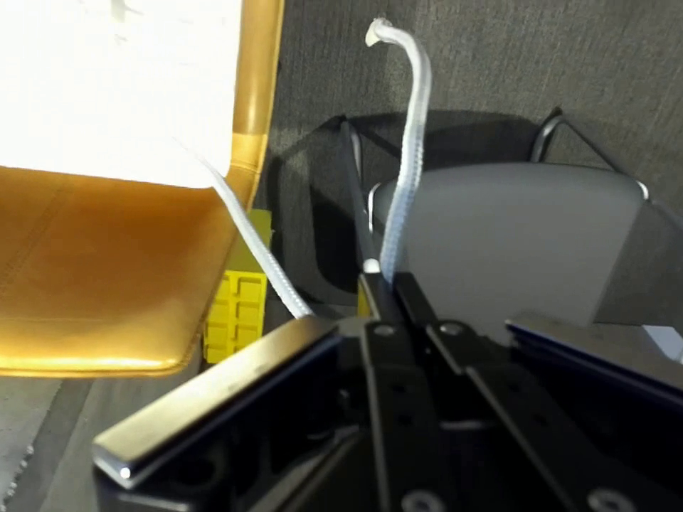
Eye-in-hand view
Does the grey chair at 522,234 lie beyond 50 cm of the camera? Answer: Yes
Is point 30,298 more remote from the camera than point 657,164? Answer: No
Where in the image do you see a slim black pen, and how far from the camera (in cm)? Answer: Not in this picture
